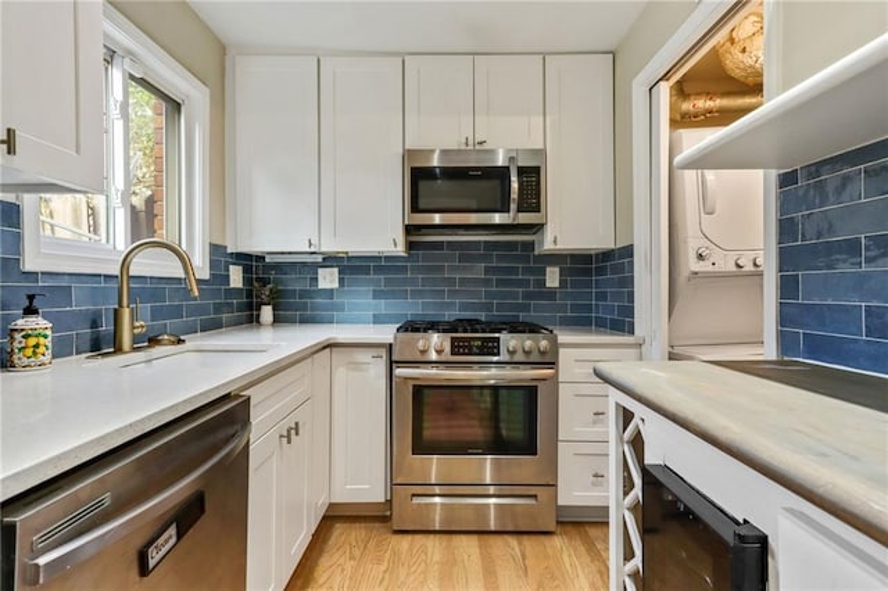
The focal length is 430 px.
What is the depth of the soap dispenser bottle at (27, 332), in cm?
113.2
